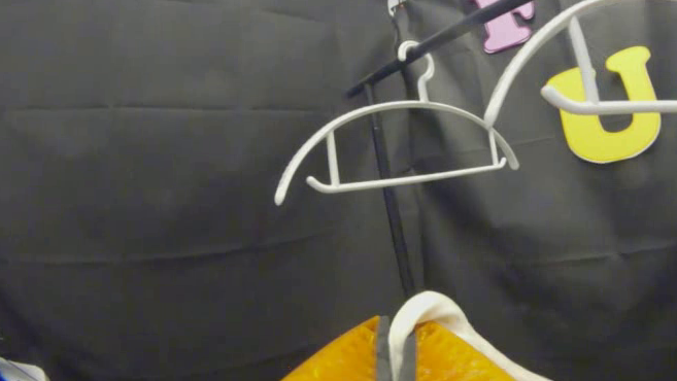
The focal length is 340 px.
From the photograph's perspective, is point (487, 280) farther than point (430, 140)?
No

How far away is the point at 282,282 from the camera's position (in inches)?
32.66

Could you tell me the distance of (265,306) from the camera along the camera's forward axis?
79.7 cm

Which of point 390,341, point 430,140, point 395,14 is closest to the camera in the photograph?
point 390,341

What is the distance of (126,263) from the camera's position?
0.641 metres

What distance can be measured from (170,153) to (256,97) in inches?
11.99

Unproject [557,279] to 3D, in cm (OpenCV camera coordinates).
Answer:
(55.6, 28.8, 69.7)

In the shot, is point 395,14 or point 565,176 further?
point 395,14

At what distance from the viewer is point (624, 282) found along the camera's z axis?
54.9cm

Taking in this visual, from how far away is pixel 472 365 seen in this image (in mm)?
96

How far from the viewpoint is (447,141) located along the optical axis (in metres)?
0.962

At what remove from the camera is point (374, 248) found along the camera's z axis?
976 millimetres

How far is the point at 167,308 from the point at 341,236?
0.530 m

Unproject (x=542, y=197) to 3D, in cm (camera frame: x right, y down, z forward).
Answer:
(52.8, 3.4, 74.4)

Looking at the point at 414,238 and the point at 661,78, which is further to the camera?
the point at 414,238

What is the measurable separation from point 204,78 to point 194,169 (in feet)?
0.942

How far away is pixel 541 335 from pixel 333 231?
0.691m

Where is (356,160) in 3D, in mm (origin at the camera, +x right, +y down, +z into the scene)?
(53, -105, 998)

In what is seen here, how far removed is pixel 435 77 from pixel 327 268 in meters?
0.804

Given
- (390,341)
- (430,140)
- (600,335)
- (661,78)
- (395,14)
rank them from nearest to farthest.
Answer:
(390,341) → (661,78) → (600,335) → (430,140) → (395,14)

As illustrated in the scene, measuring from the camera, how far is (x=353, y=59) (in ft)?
3.573

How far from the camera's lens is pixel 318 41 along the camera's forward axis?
1030 mm

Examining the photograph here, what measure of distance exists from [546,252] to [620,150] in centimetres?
35.8
